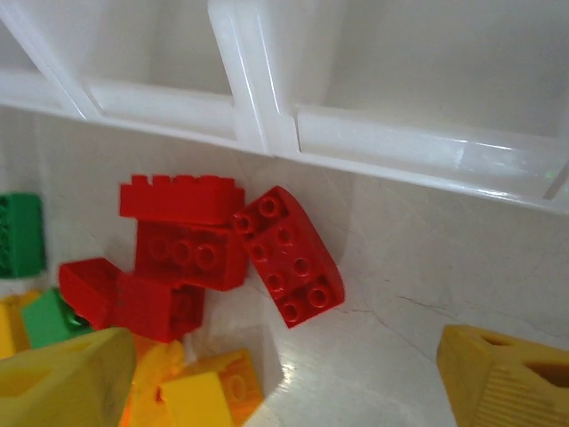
**What depth would a depth sensor at the camera report for the yellow brick at pixel (214,391) in inches?**
6.7

**Is the curved red brick at pixel (289,256) at a shallower depth than the spot at (259,409)?**
Yes

**I want to know how far the tray wall at pixel (268,116) is from the camera. I need it in inches.**
5.6

